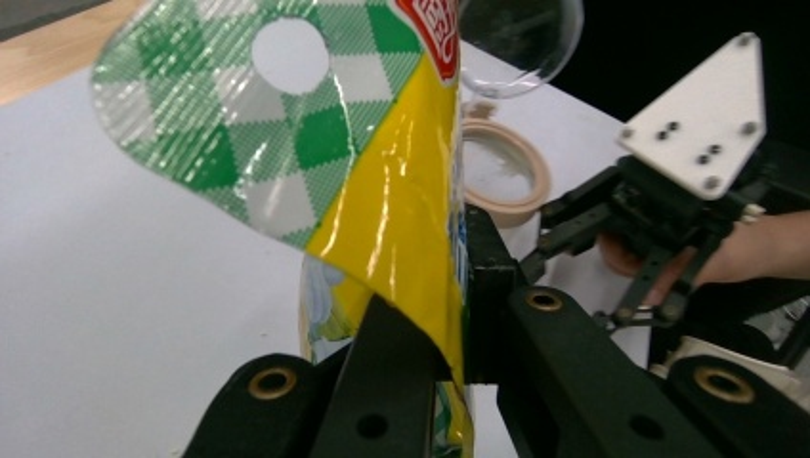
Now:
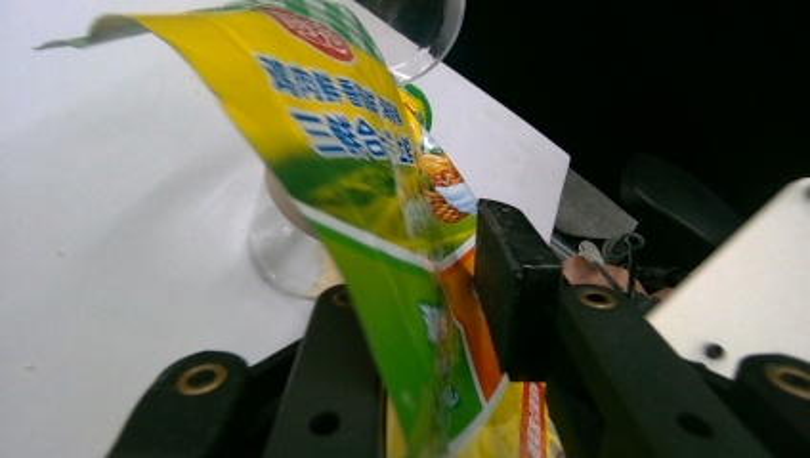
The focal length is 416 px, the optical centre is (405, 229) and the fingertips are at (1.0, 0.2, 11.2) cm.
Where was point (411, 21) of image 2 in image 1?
[526, 56]
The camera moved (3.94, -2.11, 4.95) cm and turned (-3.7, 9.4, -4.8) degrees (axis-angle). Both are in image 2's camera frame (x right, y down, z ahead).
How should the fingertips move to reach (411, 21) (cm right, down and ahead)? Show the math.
In image 1: (526, 56)
Lens distortion: small
Without the rotation = (526, 56) rotated by (3.7, -9.4, 4.8) degrees = (472, 39)
Shift in x = 472 - 411 = 61 px
Pixels from centre = 472 - 405 = 67 px
Depth = (focal length * move right - pixels from centre * move ahead) / shift = (416 * 3.94 - 67 * 4.95) / 61 = (1639.04 - 331.65) / 61 = 1307.39 / 61 = 21.4 cm
Right of the camera = (x - centre x) * depth / focal length = (411 - 405) * 21.4 / 416 = 0.3 cm
Down from the camera = (y - centre y) * depth / focal length = (21 - 229) * 21.4 / 416 = -10.7 cm
From the fingertips = (right, down, depth) - fingertips = (0.3, -10.7, 21.4) - (1.0, 0.2, 11.2) = (-0.7, -10.9, 10.2) cm
Between the fingers? no
